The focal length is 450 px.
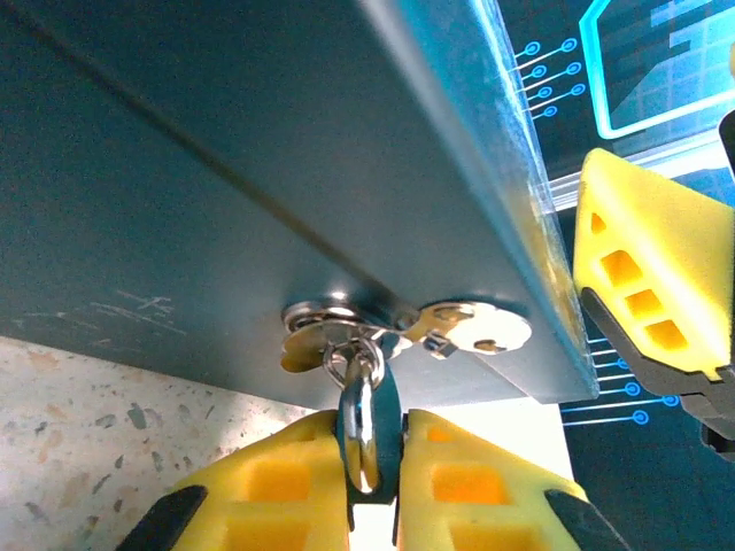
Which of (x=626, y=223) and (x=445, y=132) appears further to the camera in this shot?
(x=626, y=223)

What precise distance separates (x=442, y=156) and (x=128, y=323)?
0.187 ft

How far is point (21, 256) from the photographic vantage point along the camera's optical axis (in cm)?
5.6

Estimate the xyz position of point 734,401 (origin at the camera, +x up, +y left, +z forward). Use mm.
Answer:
(-33, -96, 116)

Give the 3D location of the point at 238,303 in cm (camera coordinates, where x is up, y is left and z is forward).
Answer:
(-0.5, 2.1, 7.4)

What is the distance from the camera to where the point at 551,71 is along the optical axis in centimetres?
56.6

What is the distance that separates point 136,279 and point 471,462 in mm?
58

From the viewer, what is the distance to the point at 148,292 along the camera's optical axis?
68 mm

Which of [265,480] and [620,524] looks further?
[620,524]

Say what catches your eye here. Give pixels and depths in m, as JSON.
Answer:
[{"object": "box", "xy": [230, 172], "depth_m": 0.049}, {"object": "padlock", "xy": [361, 402], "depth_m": 0.075}]

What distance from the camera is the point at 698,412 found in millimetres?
124

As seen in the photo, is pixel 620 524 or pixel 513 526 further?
pixel 620 524

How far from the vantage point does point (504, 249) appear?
66 millimetres

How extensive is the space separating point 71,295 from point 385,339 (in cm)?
5.2

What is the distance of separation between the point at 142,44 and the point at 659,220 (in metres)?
0.130

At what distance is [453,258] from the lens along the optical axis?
67 millimetres

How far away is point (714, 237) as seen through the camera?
130 millimetres

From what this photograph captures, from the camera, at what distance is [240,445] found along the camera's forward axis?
103 mm
